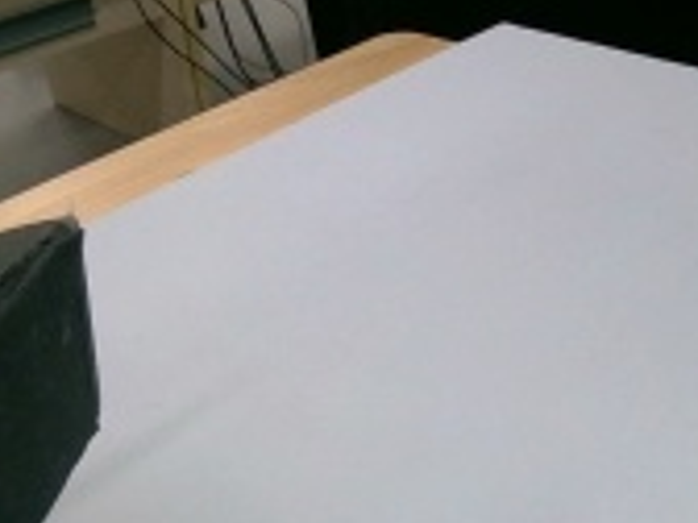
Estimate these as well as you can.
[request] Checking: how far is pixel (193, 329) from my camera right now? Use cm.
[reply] 36.3 cm
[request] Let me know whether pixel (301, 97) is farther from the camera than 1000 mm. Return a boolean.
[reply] False
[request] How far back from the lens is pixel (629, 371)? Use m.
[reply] 0.316 m
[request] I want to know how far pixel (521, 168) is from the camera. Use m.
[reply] 0.444 m
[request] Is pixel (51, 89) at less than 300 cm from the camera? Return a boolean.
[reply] True
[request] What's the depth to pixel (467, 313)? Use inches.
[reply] 13.9 in
